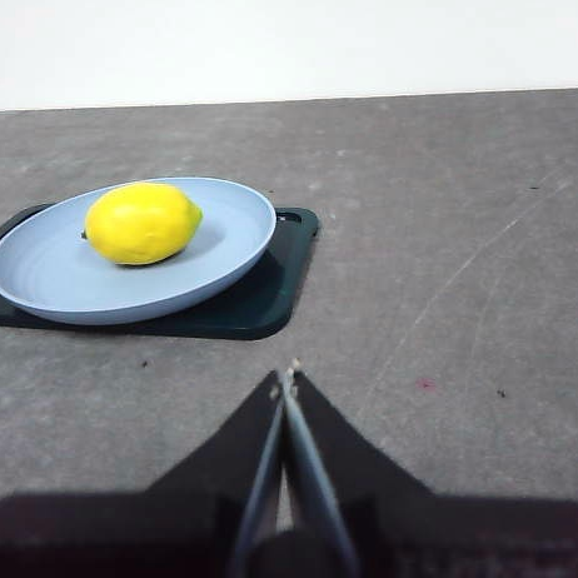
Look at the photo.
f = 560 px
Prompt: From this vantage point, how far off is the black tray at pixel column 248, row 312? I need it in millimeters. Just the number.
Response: 362

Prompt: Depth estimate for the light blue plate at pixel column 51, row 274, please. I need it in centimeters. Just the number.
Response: 41.4

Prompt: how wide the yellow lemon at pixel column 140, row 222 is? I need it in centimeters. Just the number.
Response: 7.8

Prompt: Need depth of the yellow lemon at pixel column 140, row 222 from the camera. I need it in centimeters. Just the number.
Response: 38.5

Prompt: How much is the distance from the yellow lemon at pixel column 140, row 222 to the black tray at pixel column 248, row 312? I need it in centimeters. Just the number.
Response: 9.9

